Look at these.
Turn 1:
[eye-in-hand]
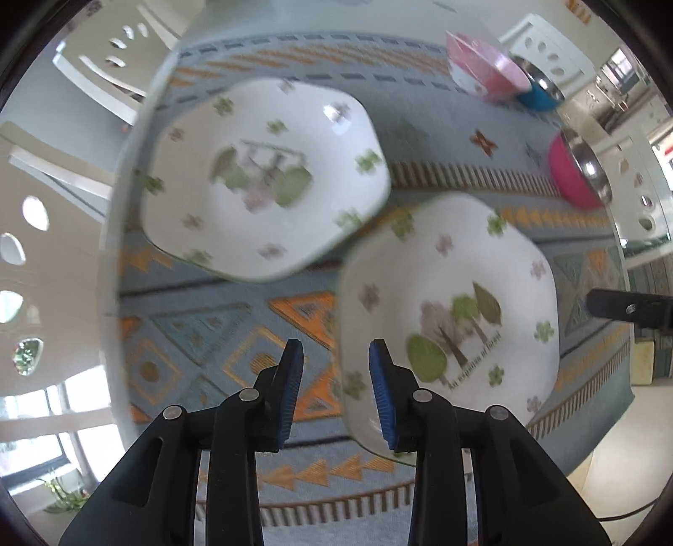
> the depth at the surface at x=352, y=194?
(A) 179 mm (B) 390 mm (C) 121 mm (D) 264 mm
A
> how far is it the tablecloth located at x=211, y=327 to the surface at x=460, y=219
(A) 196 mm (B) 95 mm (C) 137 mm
A
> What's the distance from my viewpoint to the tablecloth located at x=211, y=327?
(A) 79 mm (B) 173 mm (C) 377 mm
B
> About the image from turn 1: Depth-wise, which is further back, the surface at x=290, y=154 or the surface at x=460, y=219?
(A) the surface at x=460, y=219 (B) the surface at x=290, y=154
B
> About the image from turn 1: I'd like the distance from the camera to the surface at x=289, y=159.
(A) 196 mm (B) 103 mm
A
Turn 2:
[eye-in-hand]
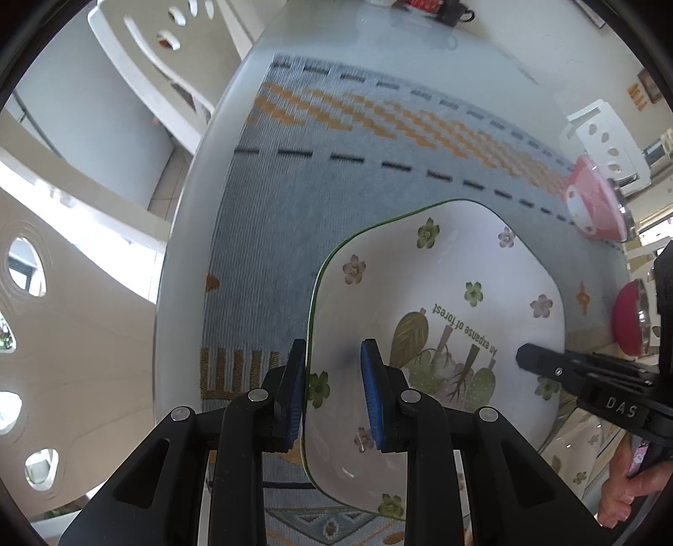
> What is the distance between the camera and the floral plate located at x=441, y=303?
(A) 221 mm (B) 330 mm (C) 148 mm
C
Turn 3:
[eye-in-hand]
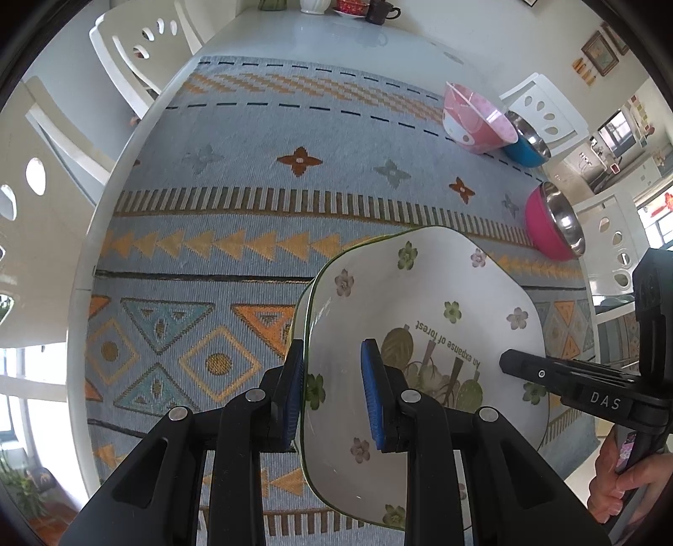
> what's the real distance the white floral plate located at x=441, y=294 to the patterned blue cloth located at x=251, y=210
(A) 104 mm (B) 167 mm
B
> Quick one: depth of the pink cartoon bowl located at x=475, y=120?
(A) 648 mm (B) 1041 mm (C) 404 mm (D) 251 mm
D
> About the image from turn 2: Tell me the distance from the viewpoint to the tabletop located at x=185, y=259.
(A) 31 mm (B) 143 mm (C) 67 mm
B
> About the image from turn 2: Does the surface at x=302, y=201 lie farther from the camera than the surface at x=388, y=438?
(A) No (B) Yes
B
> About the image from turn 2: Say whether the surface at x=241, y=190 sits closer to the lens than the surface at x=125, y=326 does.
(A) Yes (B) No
A
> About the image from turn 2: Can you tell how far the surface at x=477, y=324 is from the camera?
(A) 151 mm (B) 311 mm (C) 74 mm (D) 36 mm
A
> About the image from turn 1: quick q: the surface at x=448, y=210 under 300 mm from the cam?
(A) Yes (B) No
A
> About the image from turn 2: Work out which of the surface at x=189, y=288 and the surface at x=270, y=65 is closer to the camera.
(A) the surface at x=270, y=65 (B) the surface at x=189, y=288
B
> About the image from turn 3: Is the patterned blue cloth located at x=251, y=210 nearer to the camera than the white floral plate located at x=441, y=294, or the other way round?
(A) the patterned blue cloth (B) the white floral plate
B
